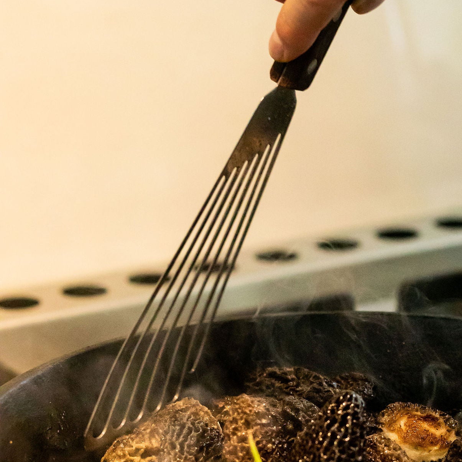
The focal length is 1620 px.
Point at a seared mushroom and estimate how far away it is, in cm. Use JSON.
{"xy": [168, 440], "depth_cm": 63.9}
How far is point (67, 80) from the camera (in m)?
0.805
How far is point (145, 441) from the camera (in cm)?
64.1
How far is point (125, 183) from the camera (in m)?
0.835
